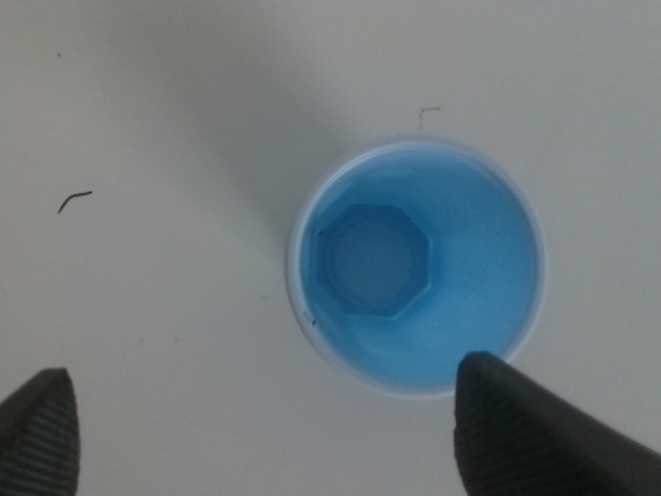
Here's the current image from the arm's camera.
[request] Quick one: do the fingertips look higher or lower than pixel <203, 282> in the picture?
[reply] In the picture, the fingertips appear lower than pixel <203, 282>.
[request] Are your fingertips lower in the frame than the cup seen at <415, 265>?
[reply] Yes.
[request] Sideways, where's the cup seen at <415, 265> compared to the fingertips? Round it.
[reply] The side offset from the fingertips to the cup seen at <415, 265> works out to 6 cm to the right.
